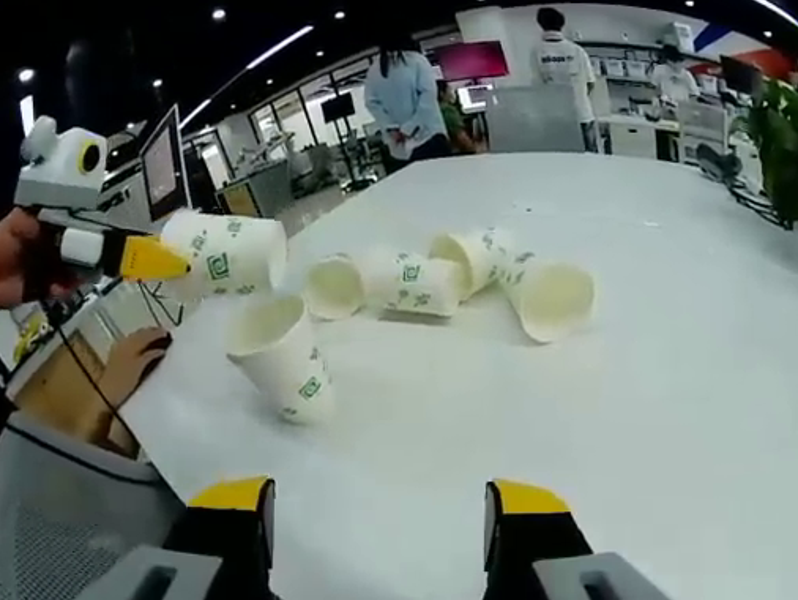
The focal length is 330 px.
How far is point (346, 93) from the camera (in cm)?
333.0
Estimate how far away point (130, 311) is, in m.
2.606
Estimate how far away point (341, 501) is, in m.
0.201
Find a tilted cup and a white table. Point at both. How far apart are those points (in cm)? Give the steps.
Tilted cup: pixel (284, 363), depth ≈ 22.4 cm
White table: pixel (658, 392), depth ≈ 18.2 cm
Difference in the image plane ≈ 28.1 cm
Depth difference = 22.4 − 18.2 = 4.2 cm
Total distance = √(difference in the image plane² + depth difference²) = √(28.1² + 4.2²) = 28.4 cm
